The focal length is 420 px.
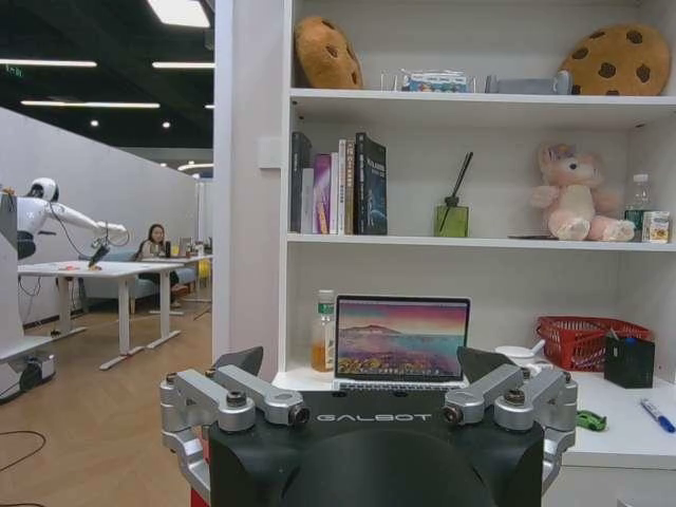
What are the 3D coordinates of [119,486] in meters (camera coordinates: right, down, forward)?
(-0.944, 0.974, 1.778)

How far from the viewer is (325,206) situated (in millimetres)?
1073

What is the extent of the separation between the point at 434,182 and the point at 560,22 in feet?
1.877

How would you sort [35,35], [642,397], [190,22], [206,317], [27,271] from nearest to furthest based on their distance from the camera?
[642,397] < [27,271] < [206,317] < [190,22] < [35,35]

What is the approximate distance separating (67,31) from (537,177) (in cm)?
594.2

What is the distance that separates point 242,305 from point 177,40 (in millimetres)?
6297

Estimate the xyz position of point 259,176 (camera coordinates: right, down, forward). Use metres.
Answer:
(-0.241, -0.251, 1.257)

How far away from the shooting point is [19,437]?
7.095ft

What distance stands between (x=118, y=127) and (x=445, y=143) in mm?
6734

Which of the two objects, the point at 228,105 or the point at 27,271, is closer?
the point at 228,105

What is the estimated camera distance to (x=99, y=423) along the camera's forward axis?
2.341m

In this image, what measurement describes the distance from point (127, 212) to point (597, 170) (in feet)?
19.874

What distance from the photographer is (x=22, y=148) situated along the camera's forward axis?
4.215 m

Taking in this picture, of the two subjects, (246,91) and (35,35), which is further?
(35,35)

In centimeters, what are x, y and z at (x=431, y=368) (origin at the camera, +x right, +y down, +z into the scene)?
(21.2, 24.9, 95.9)

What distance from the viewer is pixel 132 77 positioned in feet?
19.366

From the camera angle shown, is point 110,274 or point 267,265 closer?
point 267,265

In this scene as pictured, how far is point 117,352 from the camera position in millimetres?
3669

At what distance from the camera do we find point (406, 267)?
4.103 ft

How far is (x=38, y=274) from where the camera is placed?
330.2 centimetres

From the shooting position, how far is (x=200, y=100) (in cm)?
606.2

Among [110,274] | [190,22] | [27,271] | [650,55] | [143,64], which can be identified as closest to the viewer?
[650,55]

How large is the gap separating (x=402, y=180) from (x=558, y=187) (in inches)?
16.80
